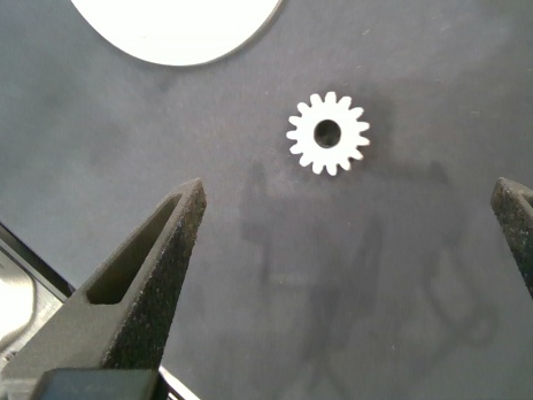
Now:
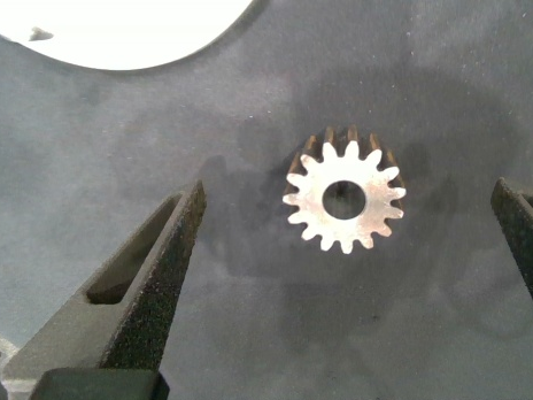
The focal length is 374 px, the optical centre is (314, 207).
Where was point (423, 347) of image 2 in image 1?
[404, 277]
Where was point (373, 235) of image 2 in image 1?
[356, 177]
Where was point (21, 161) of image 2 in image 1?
[110, 134]
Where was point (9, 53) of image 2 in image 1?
[115, 60]
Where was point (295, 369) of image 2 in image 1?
[303, 305]
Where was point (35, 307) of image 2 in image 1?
[102, 256]
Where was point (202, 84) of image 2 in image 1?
[236, 72]
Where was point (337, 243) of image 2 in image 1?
[330, 185]
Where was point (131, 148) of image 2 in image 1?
[186, 120]
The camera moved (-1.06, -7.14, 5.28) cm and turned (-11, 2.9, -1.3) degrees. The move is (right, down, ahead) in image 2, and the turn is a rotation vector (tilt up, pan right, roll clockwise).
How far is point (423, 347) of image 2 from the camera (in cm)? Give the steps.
Match in image 1: (404, 277)
Lens distortion: small
With the camera's turn undone = (404, 277) rotated by (11, -2.9, 1.3) degrees = (382, 206)
Parallax in y = 206 - 347 = -141 px
Pixels from centre = 206 - 207 = -1 px
Depth = (focal length * move down - pixels from centre * move ahead) / parallax = (374 * (-7.14) - (-1) * 5.28) / (-141) = (-2670.36 - (-5.28)) / (-141) = -2665.08 / (-141) = 18.9 cm
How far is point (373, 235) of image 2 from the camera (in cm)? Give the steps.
Match in image 1: (356, 177)
Lens distortion: small
With the camera's turn undone = (356, 177) rotated by (11, -2.9, 1.3) degrees = (340, 104)
Parallax in y = 104 - 235 = -131 px
Pixels from centre = 104 - 207 = -103 px
Depth = (focal length * move down - pixels from centre * move ahead) / parallax = (374 * (-7.14) - (-103) * 5.28) / (-131) = (-2670.36 - (-543.84)) / (-131) = -2126.52 / (-131) = 16.2 cm
